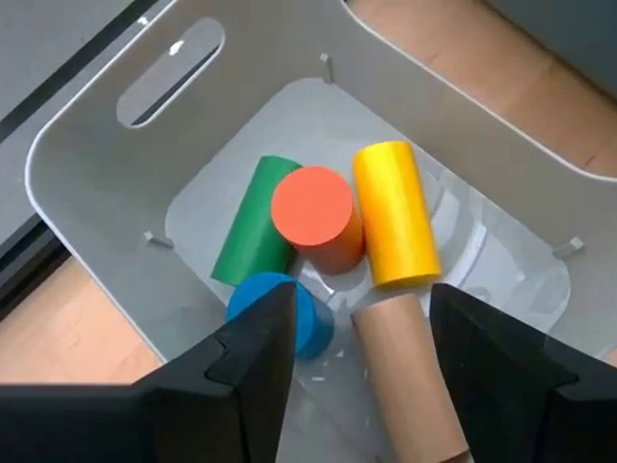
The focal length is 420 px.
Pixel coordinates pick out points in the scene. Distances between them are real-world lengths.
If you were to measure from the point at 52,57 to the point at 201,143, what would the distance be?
1603mm

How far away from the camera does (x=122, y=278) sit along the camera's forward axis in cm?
14.9

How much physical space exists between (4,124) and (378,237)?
5.502 feet

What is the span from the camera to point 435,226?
7.78 inches

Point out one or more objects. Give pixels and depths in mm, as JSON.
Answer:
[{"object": "tray", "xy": [79, 169], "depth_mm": 171}, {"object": "green cylinder", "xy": [247, 229], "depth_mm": 186}, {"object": "tan cylinder", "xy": [405, 374], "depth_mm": 154}]

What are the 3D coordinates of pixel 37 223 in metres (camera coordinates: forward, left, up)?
(0.229, 0.146, 0.005)

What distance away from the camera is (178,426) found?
0.044 meters

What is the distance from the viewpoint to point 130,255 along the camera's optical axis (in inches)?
6.79

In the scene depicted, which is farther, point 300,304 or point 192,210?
point 192,210

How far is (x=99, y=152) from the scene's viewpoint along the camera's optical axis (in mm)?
177

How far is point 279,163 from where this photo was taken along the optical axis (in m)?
0.192

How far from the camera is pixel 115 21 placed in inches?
58.23

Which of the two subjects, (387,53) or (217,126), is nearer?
(387,53)

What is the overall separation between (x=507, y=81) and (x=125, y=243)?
0.201 meters

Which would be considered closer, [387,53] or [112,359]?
[387,53]

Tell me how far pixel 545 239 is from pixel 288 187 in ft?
0.402

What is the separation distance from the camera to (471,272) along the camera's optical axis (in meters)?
0.189

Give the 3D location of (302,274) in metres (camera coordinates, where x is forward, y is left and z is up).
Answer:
(0.203, 0.003, -0.021)
